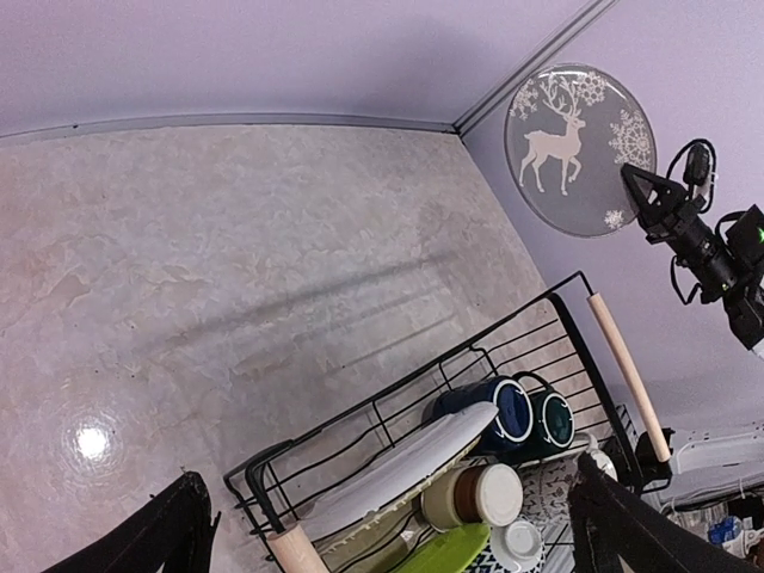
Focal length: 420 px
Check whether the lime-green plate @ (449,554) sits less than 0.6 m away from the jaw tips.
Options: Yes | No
Yes
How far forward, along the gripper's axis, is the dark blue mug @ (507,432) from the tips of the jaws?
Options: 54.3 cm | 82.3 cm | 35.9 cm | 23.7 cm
23.7 cm
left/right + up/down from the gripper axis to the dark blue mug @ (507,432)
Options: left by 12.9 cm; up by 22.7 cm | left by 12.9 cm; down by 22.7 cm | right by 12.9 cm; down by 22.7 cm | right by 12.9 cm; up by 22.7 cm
right by 12.9 cm; down by 22.7 cm
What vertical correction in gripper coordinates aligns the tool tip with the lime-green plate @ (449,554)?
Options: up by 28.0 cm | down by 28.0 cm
down by 28.0 cm
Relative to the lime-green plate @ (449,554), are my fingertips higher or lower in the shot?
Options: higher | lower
higher
